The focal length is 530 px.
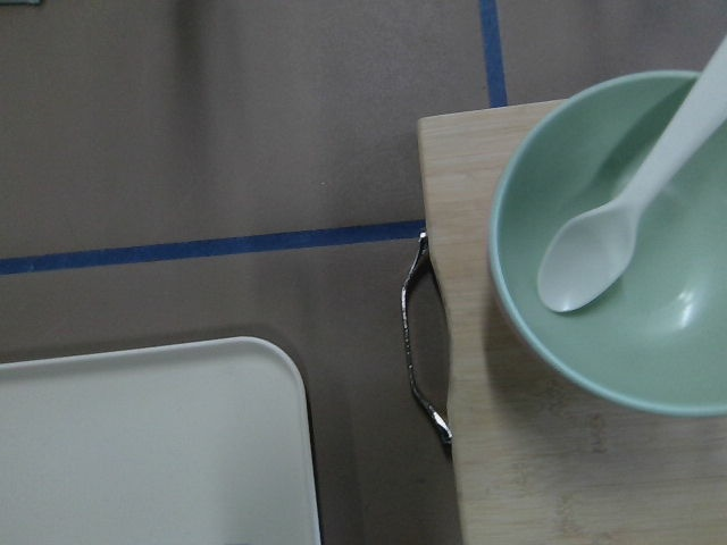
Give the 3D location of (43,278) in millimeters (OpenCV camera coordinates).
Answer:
(-196, 5, 320)

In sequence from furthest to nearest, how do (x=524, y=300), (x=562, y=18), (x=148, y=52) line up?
(x=148, y=52)
(x=562, y=18)
(x=524, y=300)

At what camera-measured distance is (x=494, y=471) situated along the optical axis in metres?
0.265

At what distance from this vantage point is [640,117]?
0.228 meters

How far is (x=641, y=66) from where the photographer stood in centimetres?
29.8

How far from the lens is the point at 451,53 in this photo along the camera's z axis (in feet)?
1.019

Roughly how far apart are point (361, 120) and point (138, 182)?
0.464 feet

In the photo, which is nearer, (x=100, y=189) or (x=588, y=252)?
(x=588, y=252)

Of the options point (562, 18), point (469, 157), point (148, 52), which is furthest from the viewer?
point (148, 52)

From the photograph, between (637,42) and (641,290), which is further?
(637,42)

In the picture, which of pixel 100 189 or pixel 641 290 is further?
pixel 100 189

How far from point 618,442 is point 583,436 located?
0.017 m

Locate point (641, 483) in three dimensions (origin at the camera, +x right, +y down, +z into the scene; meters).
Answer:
(0.136, 0.105, 0.258)

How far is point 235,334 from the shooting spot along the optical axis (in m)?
0.304

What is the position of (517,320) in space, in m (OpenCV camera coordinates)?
(0.060, 0.020, 0.205)

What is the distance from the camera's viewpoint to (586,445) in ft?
0.860

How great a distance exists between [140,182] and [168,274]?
0.198 ft

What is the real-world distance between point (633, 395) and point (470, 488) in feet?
0.336

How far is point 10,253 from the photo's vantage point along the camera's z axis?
0.324 meters

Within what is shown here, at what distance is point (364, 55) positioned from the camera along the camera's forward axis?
316mm

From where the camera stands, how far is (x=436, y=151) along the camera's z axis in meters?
0.288

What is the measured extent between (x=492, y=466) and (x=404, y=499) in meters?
0.052

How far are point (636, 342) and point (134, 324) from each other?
0.887 ft
